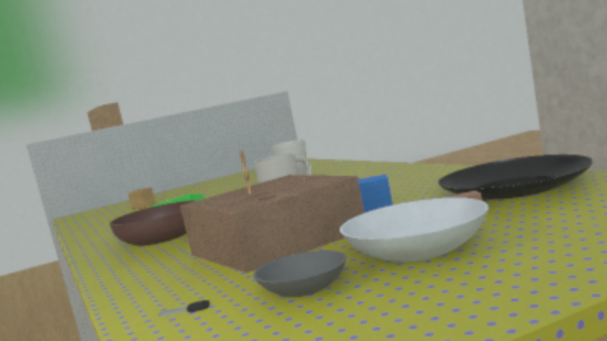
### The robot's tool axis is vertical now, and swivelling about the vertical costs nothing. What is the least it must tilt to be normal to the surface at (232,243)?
89 degrees

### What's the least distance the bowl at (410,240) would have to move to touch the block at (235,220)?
59 millimeters

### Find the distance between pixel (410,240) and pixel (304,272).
119 millimeters

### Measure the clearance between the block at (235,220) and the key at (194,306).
87 millimeters

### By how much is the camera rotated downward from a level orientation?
7 degrees

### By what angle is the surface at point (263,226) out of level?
90 degrees

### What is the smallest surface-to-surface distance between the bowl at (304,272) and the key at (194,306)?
54 millimeters

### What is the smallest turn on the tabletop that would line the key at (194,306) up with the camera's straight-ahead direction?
88 degrees

